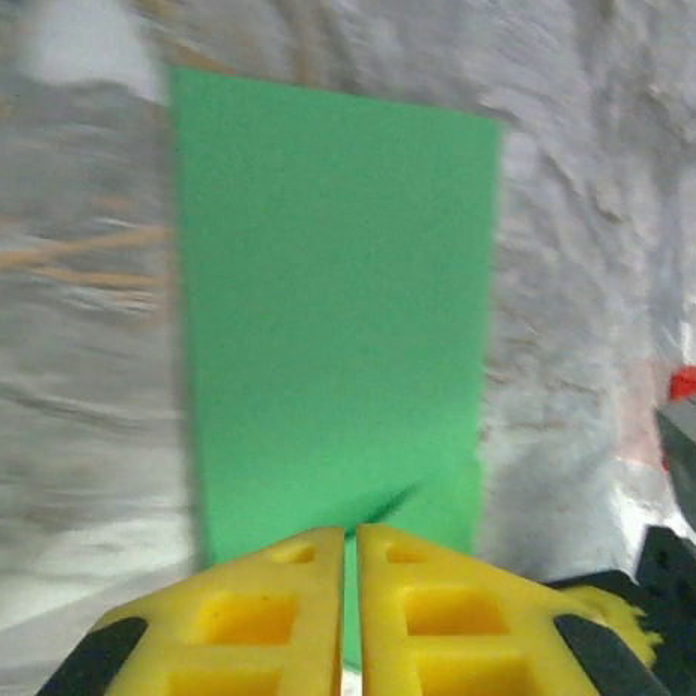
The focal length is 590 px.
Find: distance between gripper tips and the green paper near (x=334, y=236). Approx. 6.6 centimetres.
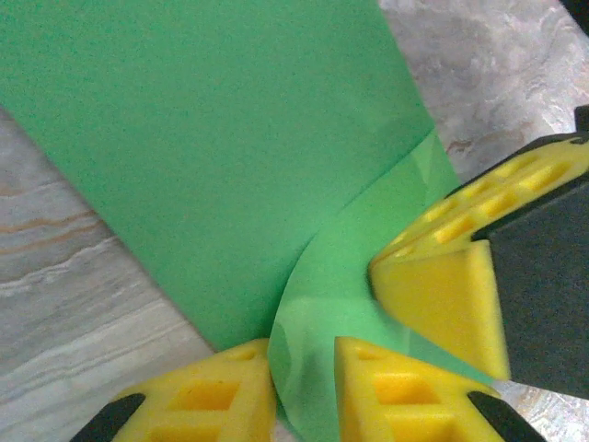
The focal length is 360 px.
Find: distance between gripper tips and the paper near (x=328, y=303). Approx. 1.7 centimetres.
